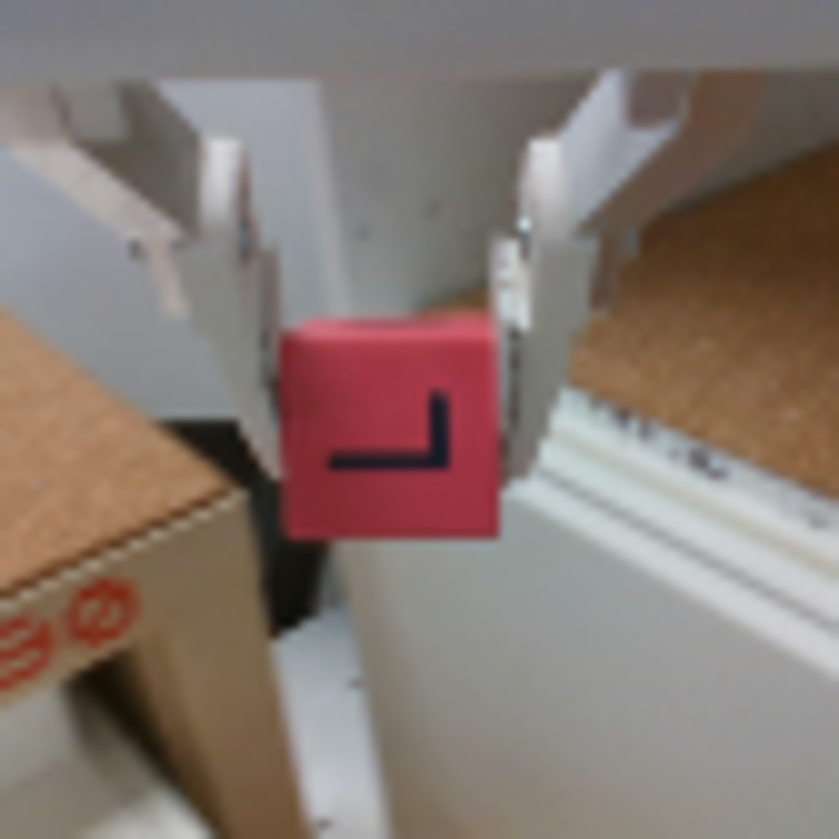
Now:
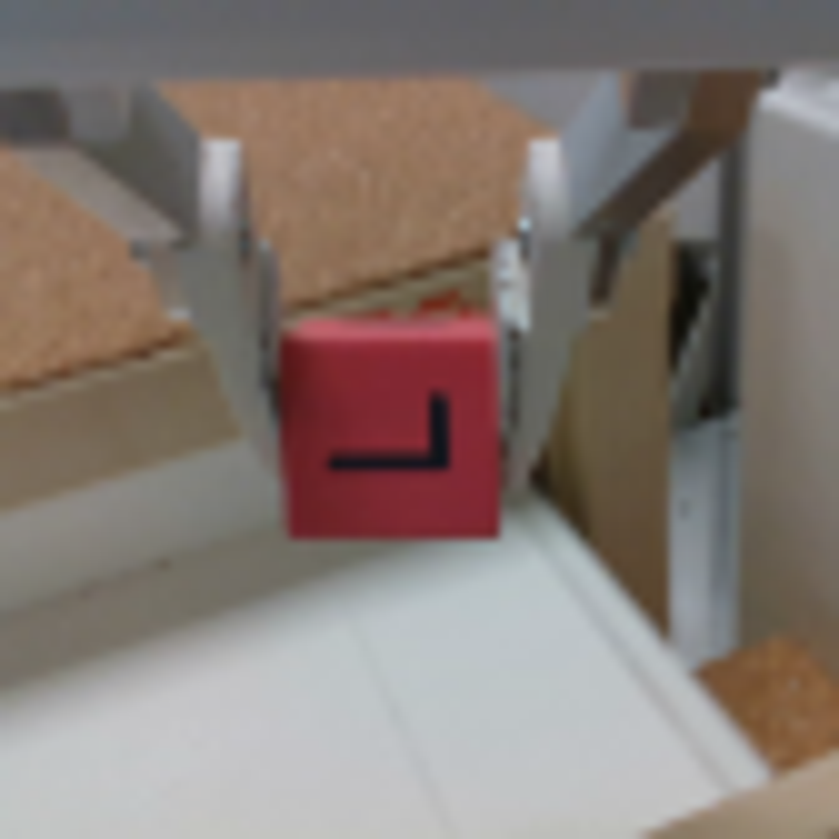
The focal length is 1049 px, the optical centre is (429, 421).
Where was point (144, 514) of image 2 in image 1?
out of view
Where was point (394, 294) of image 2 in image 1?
out of view
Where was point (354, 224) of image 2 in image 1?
out of view
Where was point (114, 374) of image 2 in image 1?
out of view
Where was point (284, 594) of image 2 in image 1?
out of view
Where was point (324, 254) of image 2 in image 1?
out of view
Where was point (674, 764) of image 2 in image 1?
out of view
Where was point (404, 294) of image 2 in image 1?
out of view
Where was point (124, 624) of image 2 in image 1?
out of view
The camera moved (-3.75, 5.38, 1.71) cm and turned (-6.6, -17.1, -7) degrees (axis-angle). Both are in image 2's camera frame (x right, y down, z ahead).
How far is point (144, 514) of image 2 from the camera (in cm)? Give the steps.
In image 1: out of view, so can't triangulate
Estimated depth ≈ 38.7 cm
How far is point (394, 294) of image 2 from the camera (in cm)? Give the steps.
In image 1: out of view, so can't triangulate
Estimated depth ≈ 32.8 cm
